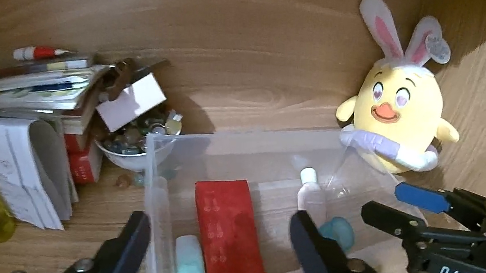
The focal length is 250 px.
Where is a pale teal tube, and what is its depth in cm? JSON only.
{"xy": [189, 267], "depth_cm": 20.2}
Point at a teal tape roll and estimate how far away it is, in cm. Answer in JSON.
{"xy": [338, 230], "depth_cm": 23.4}
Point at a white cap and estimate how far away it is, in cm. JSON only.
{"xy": [308, 176], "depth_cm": 30.5}
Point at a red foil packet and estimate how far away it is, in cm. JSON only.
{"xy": [229, 234], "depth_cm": 23.1}
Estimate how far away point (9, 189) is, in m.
0.185
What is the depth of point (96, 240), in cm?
22.6
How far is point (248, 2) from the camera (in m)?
0.281
